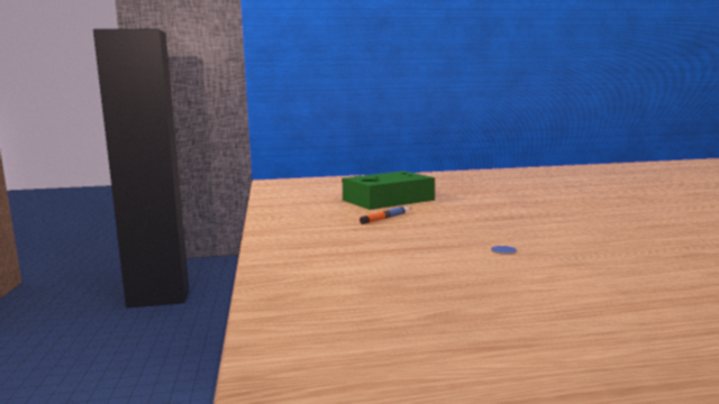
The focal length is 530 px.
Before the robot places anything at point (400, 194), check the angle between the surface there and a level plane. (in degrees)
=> 90 deg
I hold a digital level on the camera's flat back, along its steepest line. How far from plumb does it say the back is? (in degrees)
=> 12 deg
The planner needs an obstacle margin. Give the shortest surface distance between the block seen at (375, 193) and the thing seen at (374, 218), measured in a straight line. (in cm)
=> 4 centimeters
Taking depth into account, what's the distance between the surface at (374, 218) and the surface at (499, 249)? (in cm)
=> 18 centimeters
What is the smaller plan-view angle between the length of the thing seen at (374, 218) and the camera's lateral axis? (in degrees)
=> 44 deg
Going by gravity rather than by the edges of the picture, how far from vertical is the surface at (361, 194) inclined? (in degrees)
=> 0 deg
